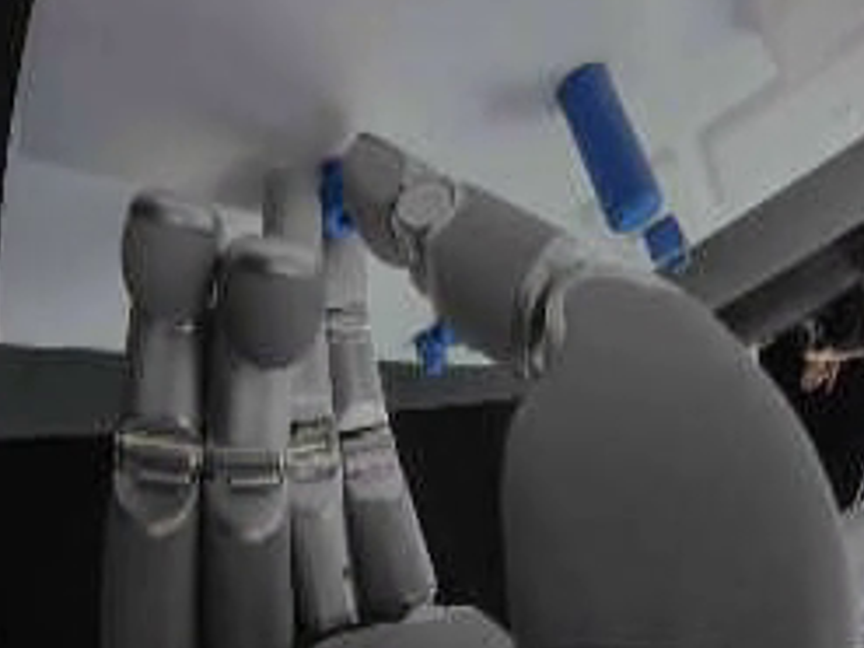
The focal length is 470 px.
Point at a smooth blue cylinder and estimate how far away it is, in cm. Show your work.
Location: (627, 187)
Edge pixels: (578, 67), (642, 227)
Apparent span = √((642 - 578)² + (227 - 67)²) = 172 px
True span ≈ 4.0 cm
Depth = focal length × true span / apparent span = 470 × 4.0 / 172 = 10.9 cm
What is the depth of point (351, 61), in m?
0.10
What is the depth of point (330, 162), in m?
0.12
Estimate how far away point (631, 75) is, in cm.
14.2
